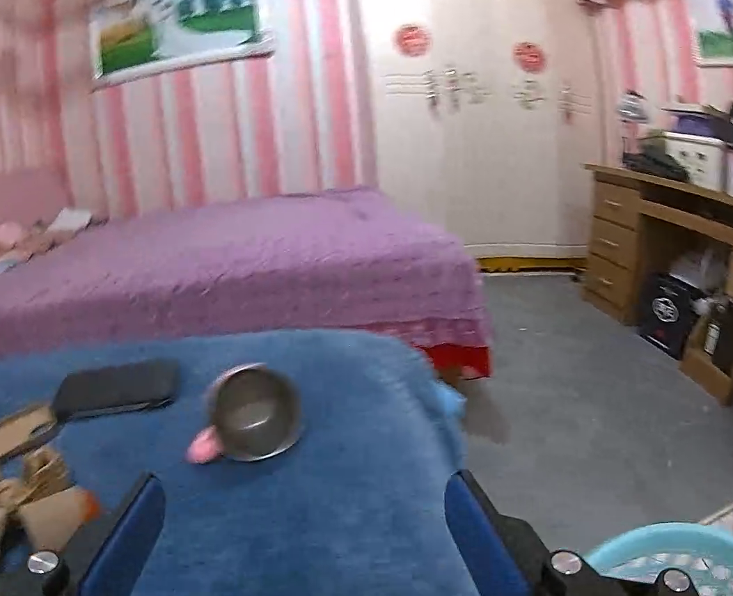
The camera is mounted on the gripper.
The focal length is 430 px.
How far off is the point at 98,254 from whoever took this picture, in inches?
approximately 54.2 in
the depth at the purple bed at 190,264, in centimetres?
approximately 107.1 cm
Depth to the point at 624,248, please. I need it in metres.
approximately 1.777 m
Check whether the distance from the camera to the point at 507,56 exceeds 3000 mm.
no
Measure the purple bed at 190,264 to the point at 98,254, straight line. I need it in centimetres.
approximately 61.4 cm
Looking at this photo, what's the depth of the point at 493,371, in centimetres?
approximately 144.5 cm
